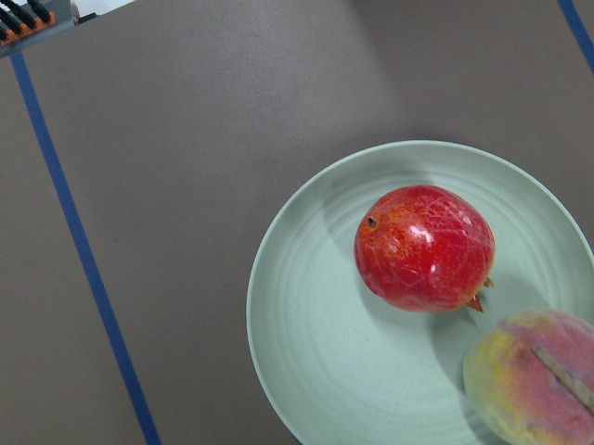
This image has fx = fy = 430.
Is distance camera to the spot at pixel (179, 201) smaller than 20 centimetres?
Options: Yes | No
No
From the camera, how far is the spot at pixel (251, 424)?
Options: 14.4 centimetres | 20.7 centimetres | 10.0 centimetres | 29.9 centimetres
29.9 centimetres
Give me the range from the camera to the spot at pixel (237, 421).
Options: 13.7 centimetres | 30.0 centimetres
30.0 centimetres
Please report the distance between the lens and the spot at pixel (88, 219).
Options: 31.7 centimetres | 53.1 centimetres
31.7 centimetres
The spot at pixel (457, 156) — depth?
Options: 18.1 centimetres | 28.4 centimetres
28.4 centimetres
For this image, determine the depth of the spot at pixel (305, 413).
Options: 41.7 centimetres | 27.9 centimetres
27.9 centimetres
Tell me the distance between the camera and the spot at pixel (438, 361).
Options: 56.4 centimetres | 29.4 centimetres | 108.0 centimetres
29.4 centimetres
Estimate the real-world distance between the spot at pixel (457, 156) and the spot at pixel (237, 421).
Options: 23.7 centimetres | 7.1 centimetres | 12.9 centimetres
23.7 centimetres
